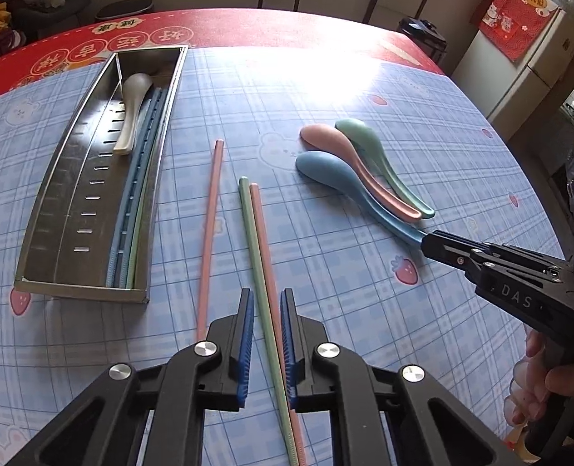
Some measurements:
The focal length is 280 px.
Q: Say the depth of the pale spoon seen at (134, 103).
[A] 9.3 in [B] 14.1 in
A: A
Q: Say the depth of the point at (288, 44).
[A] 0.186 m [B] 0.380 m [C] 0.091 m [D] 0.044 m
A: B
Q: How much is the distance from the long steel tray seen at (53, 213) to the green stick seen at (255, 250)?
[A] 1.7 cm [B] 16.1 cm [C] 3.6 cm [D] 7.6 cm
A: B
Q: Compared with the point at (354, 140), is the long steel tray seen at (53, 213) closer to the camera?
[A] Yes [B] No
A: A
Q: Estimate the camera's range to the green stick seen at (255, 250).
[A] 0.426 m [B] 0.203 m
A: B
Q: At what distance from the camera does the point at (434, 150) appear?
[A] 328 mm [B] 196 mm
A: A
